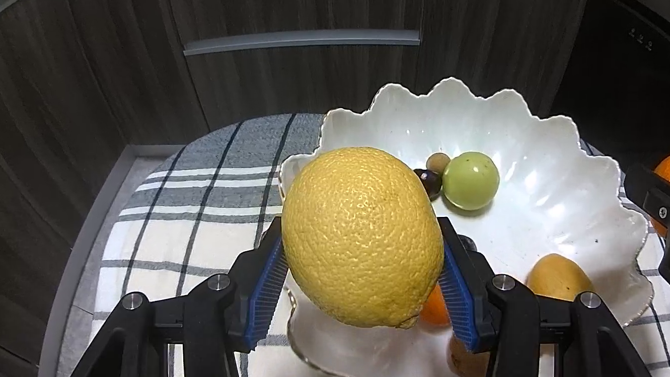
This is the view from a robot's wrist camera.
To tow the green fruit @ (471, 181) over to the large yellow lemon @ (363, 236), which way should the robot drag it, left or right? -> Left
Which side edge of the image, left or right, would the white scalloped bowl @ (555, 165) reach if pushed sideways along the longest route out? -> Left
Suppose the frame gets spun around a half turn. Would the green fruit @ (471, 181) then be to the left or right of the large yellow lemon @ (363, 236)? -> Left
